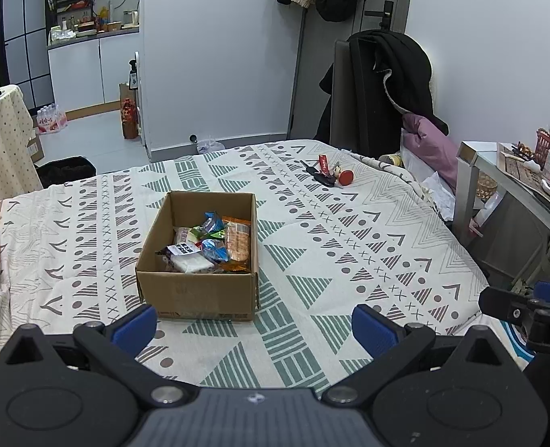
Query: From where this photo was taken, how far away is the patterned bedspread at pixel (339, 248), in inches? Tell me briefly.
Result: Along the camera's viewing axis, the patterned bedspread at pixel (339, 248) is 22.3in out.
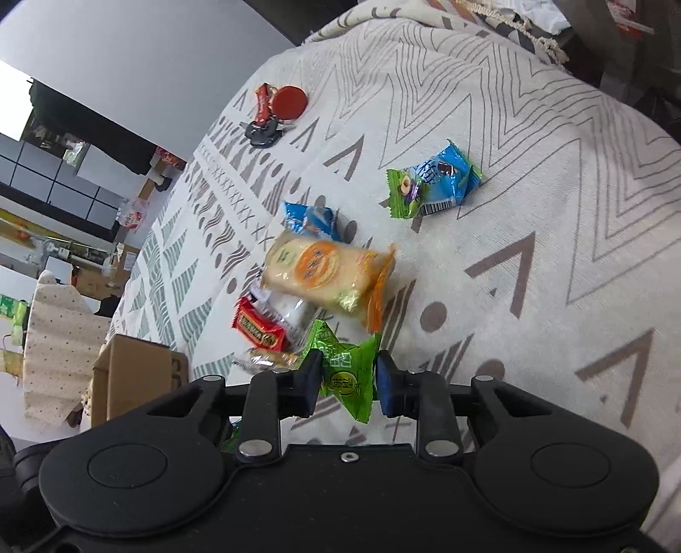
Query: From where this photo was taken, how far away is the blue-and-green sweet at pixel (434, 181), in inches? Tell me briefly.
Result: Along the camera's viewing axis, the blue-and-green sweet at pixel (434, 181) is 6.8in out.
